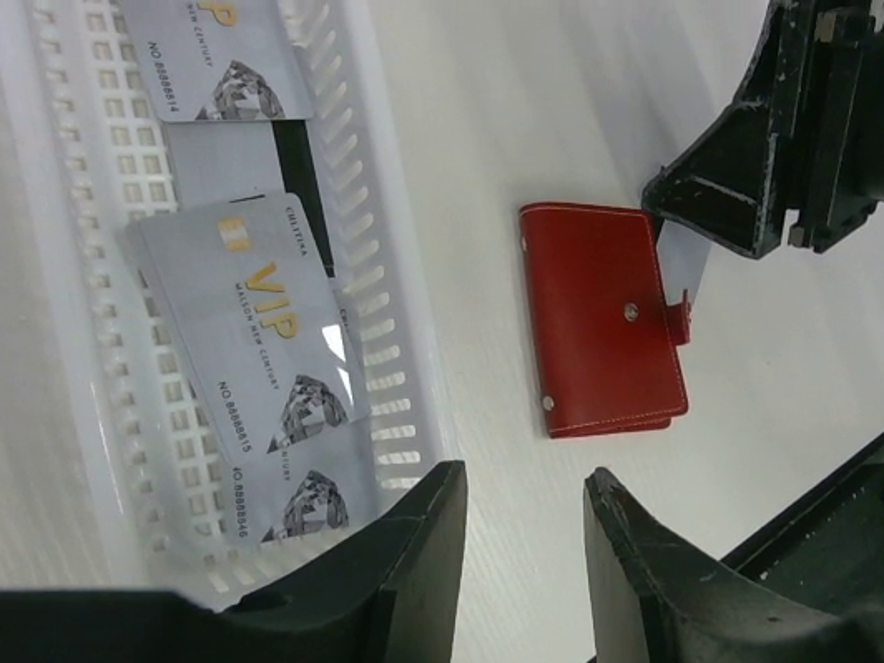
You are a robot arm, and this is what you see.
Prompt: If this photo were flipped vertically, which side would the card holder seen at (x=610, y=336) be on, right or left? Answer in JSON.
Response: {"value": "right"}

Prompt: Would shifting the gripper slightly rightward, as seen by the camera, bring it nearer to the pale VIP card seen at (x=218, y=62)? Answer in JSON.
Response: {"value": "no"}

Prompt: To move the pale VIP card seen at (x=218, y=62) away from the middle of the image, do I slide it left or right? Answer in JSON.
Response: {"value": "left"}

